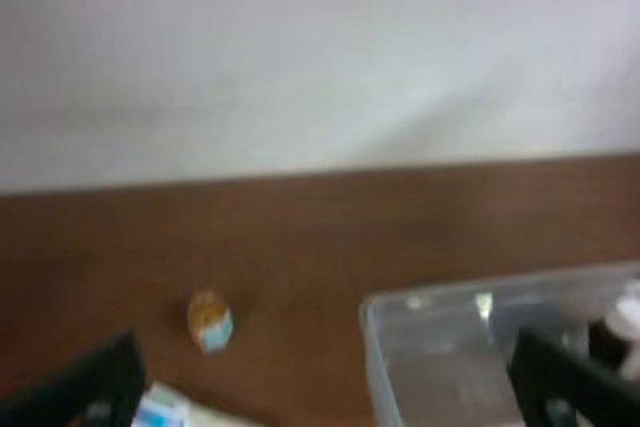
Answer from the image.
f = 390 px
Is the small gold-lidded jar at (209, 316)'s width under 8 centimeters? Answer in JSON.
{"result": true}
Tell me the distance from the viewpoint to the container at (441, 330). (in centimetres) Answer in JSON.
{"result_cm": 40.4}
Determine the length of the small gold-lidded jar at (209, 316). (in centimetres) Answer in JSON.
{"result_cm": 6.7}
